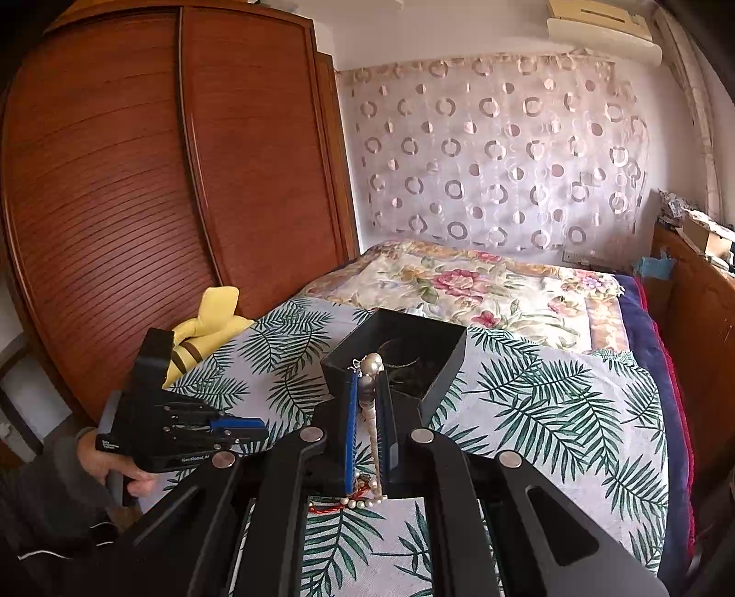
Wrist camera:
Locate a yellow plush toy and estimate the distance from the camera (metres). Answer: (211,321), 0.67 metres
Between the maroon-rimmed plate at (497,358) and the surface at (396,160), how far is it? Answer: This photo doesn't show any maroon-rimmed plate.
